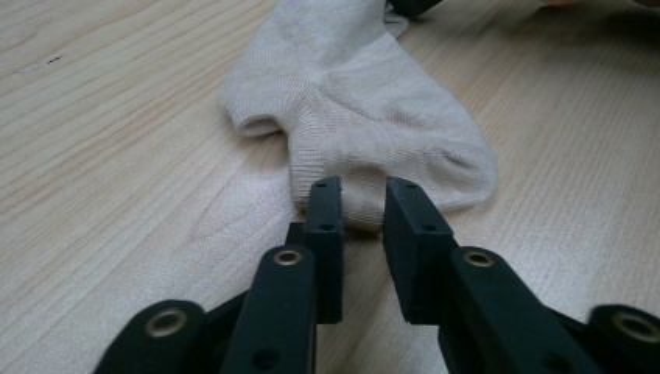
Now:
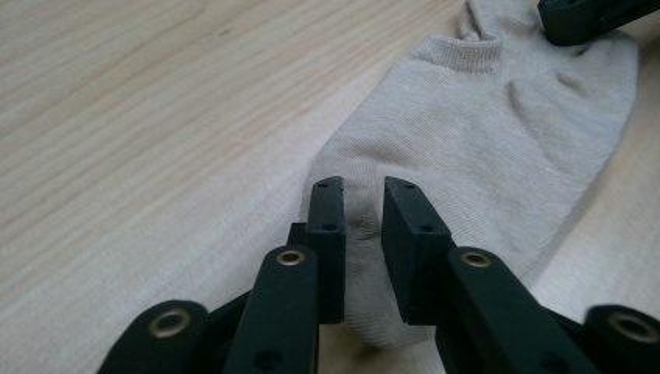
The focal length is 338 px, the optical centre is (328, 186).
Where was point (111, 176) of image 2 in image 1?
out of view
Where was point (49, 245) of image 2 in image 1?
out of view
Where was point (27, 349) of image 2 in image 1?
out of view
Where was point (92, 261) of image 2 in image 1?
out of view
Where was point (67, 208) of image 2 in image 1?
out of view
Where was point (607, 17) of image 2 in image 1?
moved
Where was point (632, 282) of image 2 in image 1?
hidden
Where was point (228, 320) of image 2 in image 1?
on the gripper
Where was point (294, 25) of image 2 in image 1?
[138, 48]
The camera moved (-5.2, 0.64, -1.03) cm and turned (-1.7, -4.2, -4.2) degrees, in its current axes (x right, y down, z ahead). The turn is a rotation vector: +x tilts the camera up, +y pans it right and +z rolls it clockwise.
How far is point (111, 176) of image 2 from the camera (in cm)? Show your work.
In image 1: out of view, so can't triangulate
Depth by eye ≈ 12.3 cm
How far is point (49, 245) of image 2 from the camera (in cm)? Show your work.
In image 1: out of view, so can't triangulate
Depth by eye ≈ 11.0 cm
